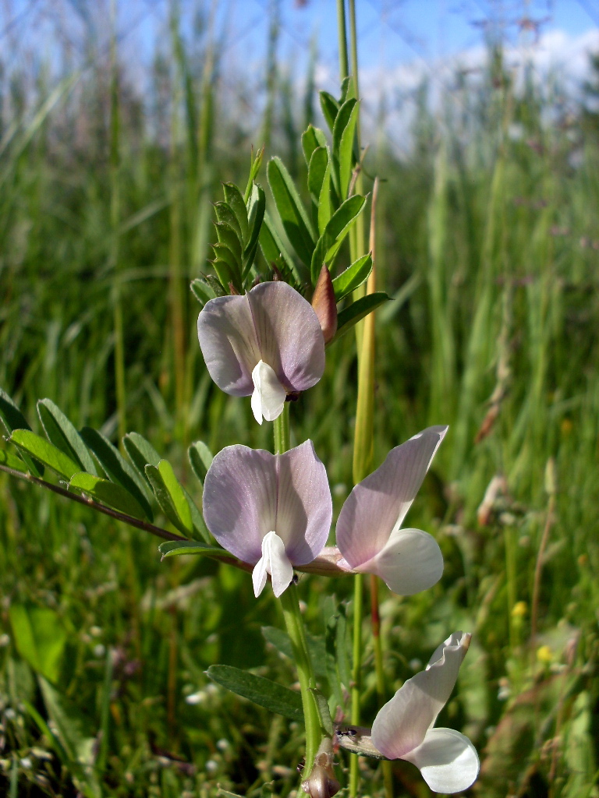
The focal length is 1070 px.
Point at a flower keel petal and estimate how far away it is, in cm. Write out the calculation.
Pixel: (407, 562)
Edge pixels: (357, 570), (441, 555)
Apparent size = √((441 − 357)² + (570 − 555)²) = 85 px
True size ≈ 1.3 cm
Distance = focal length × true size / apparent size = 1070 × 1.3 / 85 = 16.4 cm
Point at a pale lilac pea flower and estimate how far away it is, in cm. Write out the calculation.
Pixel: (386, 520)
Edge pixels: (388, 585), (414, 435)
Apparent size = √((414 − 388)² + (585 − 435)²) = 152 px
True size ≈ 2.4 cm
Distance = focal length × true size / apparent size = 1070 × 2.4 / 152 = 16.9 cm
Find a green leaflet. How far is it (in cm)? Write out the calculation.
Pixel: (291, 210)
Edge pixels: (272, 158), (310, 262)
Apparent size = √((310 − 272)² + (262 − 158)²) = 111 px
True size ≈ 2.0 cm
Distance = focal length × true size / apparent size = 1070 × 2.0 / 111 = 19.3 cm
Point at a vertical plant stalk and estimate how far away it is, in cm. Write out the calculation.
Pixel: (299, 632)
Edge pixels: (287, 402), (309, 772)
Apparent size = √((309 − 287)² + (772 − 402)²) = 371 px
True size ≈ 6.1 cm
Distance = focal length × true size / apparent size = 1070 × 6.1 / 371 = 17.6 cm
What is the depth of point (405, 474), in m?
0.170
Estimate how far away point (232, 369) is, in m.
0.172
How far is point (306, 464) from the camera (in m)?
0.167
